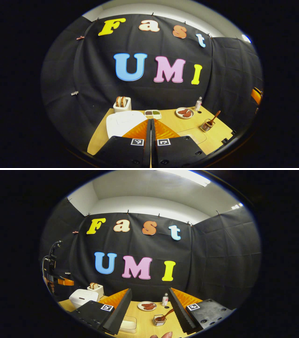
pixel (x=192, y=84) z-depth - 0.81 m.
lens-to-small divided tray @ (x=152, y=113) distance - 0.71 m.
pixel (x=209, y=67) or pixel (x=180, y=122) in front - Pixel (x=180, y=122).
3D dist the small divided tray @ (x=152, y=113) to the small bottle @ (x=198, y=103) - 0.53 m.
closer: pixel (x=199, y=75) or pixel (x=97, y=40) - Pixel (x=97, y=40).
